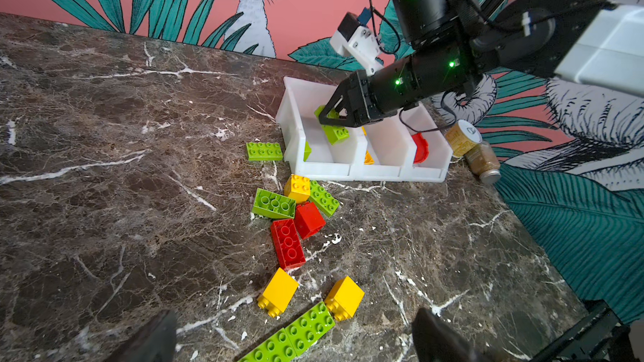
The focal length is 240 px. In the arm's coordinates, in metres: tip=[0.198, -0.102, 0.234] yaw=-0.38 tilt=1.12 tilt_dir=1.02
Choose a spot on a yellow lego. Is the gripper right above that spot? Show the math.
Yellow lego: at (274, 301)
Going straight down, the gripper lands at: (220, 355)
Error right in the picture ≈ 0.050 m
Error up in the picture ≈ 0.049 m
Picture right, in the arm's axes = (cos(yaw), sin(yaw)) = (cos(-0.38), sin(-0.38)) = (0.929, -0.371)
Picture up, in the arm's axes = (-sin(yaw), cos(yaw)) = (0.371, 0.929)
Move = error right · picture right + error up · picture up = 0.050 · (0.929, -0.371) + 0.049 · (0.371, 0.929) = (0.065, 0.027) m
Target = tip + move = (0.198, -0.102) + (0.065, 0.027) = (0.263, -0.075) m
Length of the move = √(0.065² + 0.027²) = 0.070 m
Lined up (within 0.02 m)? 0.070 ≥ 0.02, so no
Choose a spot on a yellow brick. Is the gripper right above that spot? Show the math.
Yellow brick: at (297, 187)
Going straight down, the gripper lands at: (220, 355)
Error right in the picture ≈ 0.081 m
Error up in the picture ≈ 0.202 m
Picture right, in the arm's axes = (cos(yaw), sin(yaw)) = (cos(-0.38), sin(-0.38)) = (0.929, -0.371)
Picture up, in the arm's axes = (-sin(yaw), cos(yaw)) = (0.371, 0.929)
Move = error right · picture right + error up · picture up = 0.081 · (0.929, -0.371) + 0.202 · (0.371, 0.929) = (0.150, 0.158) m
Target = tip + move = (0.198, -0.102) + (0.150, 0.158) = (0.348, 0.056) m
Length of the move = √(0.150² + 0.158²) = 0.218 m
Lined up (within 0.02 m)? 0.218 ≥ 0.02, so no
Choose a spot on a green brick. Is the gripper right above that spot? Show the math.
Green brick: at (276, 206)
Going straight down, the gripper lands at: (220, 355)
Error right in the picture ≈ 0.052 m
Error up in the picture ≈ 0.176 m
Picture right, in the arm's axes = (cos(yaw), sin(yaw)) = (cos(-0.38), sin(-0.38)) = (0.929, -0.371)
Picture up, in the arm's axes = (-sin(yaw), cos(yaw)) = (0.371, 0.929)
Move = error right · picture right + error up · picture up = 0.052 · (0.929, -0.371) + 0.176 · (0.371, 0.929) = (0.114, 0.144) m
Target = tip + move = (0.198, -0.102) + (0.114, 0.144) = (0.312, 0.042) m
Length of the move = √(0.114² + 0.144²) = 0.184 m
Lined up (within 0.02 m)? 0.184 ≥ 0.02, so no
